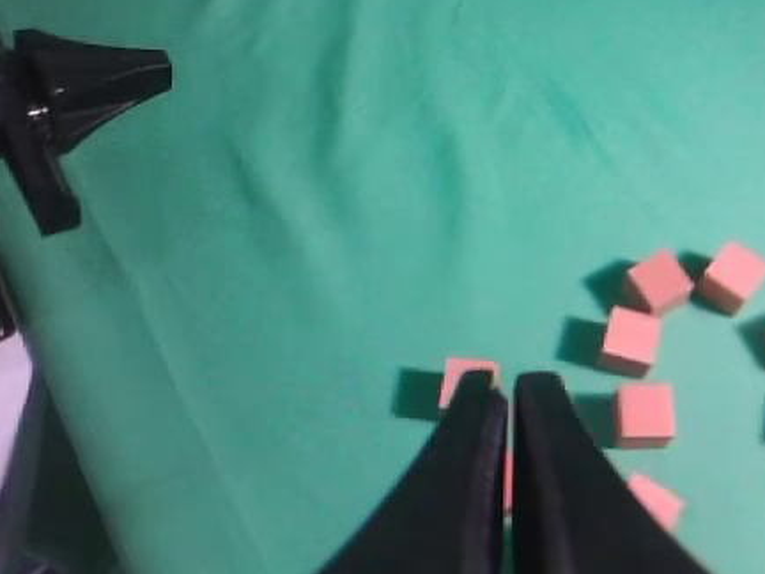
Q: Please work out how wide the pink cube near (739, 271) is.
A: 1.2 in
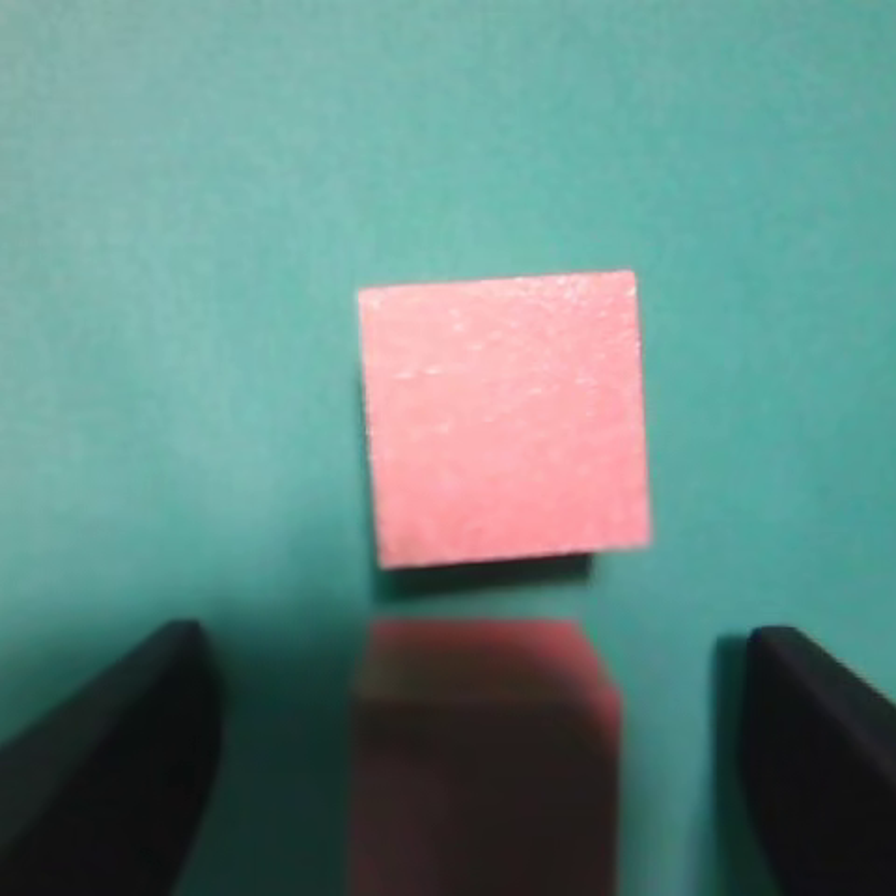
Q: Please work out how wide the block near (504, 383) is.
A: 1.2 in
